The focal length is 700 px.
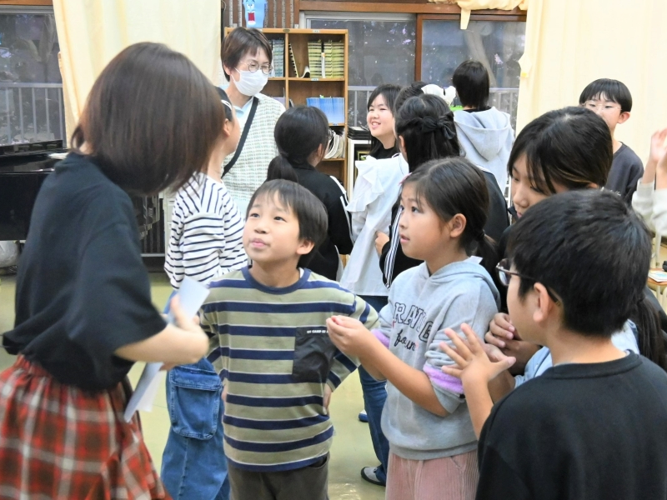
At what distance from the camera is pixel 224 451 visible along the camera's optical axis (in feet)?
5.91

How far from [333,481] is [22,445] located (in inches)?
65.4

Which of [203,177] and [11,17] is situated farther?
[11,17]

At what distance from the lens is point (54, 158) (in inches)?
173

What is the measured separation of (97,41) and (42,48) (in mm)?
737

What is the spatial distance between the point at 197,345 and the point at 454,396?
582mm

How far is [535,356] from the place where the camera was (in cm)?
132

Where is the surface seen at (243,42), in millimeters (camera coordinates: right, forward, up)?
(-423, 3291, 980)

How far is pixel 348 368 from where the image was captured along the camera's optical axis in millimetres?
1712

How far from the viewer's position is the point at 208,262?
1.90 m

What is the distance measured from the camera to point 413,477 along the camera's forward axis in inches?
59.5

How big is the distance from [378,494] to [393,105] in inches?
64.0

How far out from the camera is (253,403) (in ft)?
5.30

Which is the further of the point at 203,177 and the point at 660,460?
the point at 203,177

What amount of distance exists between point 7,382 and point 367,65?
5458 millimetres

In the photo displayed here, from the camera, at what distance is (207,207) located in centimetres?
190

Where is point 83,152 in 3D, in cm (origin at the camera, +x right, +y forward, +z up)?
(-40, 112, 16)

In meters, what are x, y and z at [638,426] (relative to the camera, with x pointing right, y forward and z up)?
(0.42, 0.98, -0.25)

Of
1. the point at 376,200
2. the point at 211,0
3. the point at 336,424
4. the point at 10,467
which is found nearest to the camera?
the point at 10,467

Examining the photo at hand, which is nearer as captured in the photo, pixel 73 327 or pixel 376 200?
pixel 73 327

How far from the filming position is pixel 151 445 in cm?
293

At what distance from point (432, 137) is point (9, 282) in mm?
4527

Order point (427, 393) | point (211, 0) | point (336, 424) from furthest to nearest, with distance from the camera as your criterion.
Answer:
point (211, 0) → point (336, 424) → point (427, 393)
